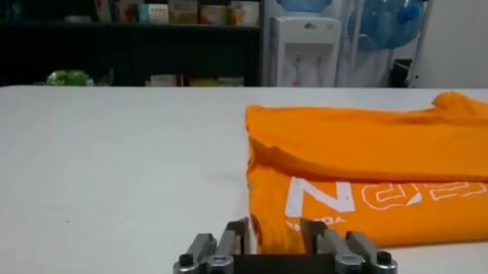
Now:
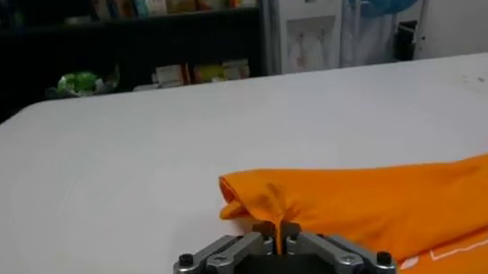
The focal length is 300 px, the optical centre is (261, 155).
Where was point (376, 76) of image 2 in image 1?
[365, 99]
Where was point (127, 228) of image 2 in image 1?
[62, 220]
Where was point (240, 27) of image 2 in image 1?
[240, 46]
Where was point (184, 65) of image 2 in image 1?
[179, 77]
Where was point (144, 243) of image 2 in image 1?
[75, 239]
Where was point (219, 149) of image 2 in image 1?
[188, 150]
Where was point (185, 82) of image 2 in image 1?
hidden
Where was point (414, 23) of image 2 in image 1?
[409, 61]
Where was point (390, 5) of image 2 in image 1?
[387, 39]
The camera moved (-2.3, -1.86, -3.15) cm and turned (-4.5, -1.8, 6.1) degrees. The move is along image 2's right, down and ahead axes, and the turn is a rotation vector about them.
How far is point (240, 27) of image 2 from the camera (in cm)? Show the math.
In image 1: (240, 46)
Lens distortion: small
Without the rotation = (240, 46) rotated by (4.5, 1.8, -6.1) degrees = (236, 21)
Parallax in y = 21 - 27 = -6 px, too small to triangulate
Depth ≈ 167.7 cm
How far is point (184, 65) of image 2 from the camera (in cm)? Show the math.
In image 1: (179, 77)
Lens distortion: small
Without the rotation = (179, 77) rotated by (4.5, 1.8, -6.1) degrees = (178, 61)
Parallax in x = 178 - 184 = -6 px, too small to triangulate
Depth ≈ 168.0 cm
